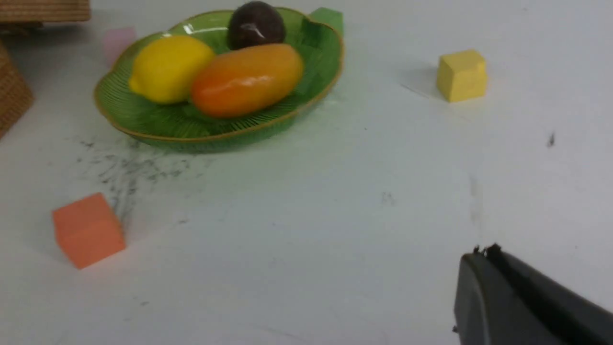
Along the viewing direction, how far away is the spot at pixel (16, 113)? 468mm
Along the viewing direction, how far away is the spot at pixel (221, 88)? 377mm
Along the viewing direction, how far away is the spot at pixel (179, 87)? 409mm
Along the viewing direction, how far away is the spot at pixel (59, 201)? 373mm
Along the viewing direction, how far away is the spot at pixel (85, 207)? 315mm
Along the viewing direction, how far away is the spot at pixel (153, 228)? 340mm
